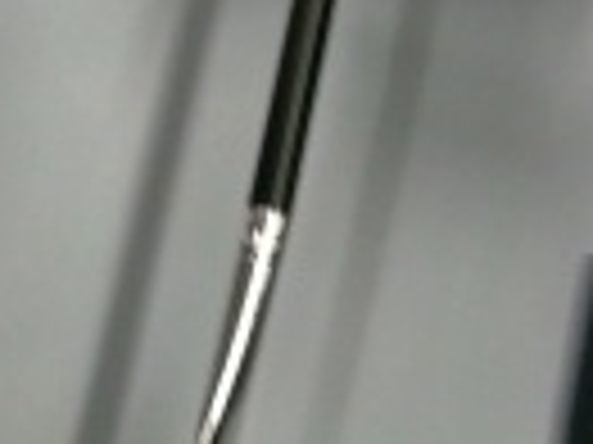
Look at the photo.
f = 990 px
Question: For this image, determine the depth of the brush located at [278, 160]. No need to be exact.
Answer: 0.16 metres

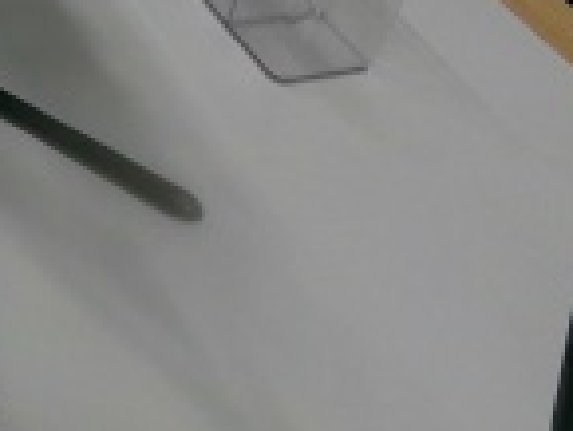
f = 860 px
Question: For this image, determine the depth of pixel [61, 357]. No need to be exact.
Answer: 0.25 metres

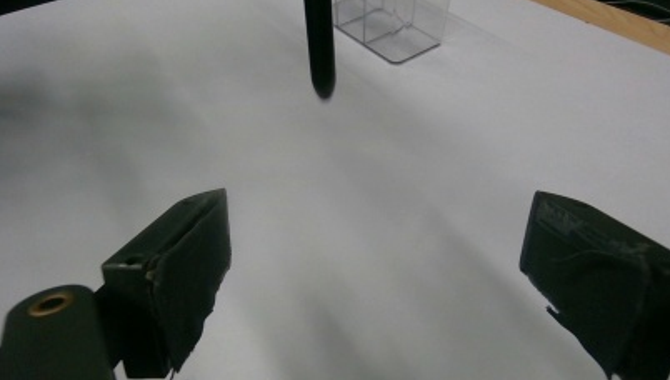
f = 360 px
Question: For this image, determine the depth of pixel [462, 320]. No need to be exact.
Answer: 0.17 metres

